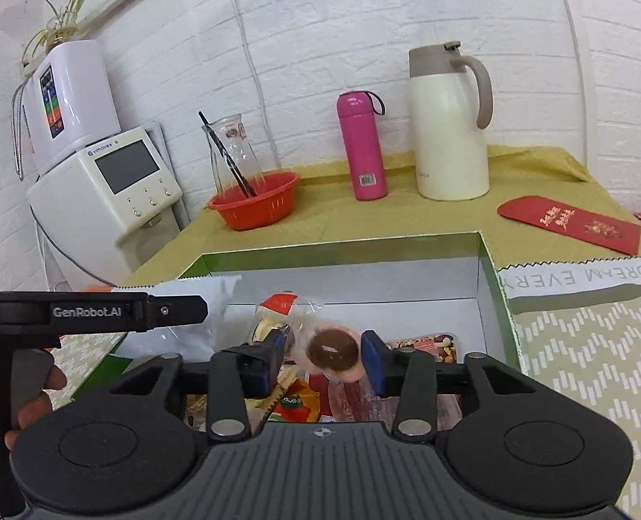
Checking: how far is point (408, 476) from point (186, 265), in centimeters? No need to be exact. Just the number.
51
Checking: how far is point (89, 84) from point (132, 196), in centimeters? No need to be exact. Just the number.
31
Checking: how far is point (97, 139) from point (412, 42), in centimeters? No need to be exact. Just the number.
70
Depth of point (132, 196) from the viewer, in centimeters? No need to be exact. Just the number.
61
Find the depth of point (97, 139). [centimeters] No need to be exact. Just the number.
56
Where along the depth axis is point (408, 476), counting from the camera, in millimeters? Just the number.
41
